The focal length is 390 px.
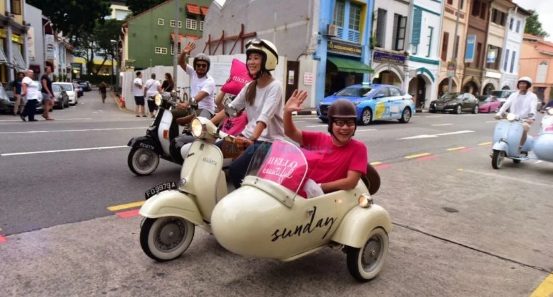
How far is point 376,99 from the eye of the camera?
15547 millimetres

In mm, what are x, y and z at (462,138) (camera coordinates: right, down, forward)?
(5839, -302, 12359)

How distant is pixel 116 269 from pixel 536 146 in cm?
762

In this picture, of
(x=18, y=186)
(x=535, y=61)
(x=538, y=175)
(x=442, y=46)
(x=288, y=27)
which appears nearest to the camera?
(x=18, y=186)

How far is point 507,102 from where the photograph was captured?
8.23m

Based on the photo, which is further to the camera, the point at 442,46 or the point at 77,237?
the point at 442,46

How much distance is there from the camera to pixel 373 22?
25734mm

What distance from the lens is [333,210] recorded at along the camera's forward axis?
2908 mm

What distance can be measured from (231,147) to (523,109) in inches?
278

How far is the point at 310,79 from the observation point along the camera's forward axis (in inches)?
890

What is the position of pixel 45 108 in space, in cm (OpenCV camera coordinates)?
(-800, -138, 1359)

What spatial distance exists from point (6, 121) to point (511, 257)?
14528 mm

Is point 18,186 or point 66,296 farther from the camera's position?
point 18,186

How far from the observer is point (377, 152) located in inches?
355

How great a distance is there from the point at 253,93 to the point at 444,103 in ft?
82.6

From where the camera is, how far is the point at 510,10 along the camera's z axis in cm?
3912

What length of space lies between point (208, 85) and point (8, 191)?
9.54 ft

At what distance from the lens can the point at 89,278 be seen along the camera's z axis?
9.52ft

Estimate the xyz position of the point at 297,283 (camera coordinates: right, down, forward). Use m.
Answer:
(0.16, 1.03, 2.98)

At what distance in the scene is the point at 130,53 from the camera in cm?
4209

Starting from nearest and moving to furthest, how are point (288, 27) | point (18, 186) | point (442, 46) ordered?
point (18, 186)
point (288, 27)
point (442, 46)

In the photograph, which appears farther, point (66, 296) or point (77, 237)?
point (77, 237)

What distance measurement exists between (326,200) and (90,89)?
5705 centimetres
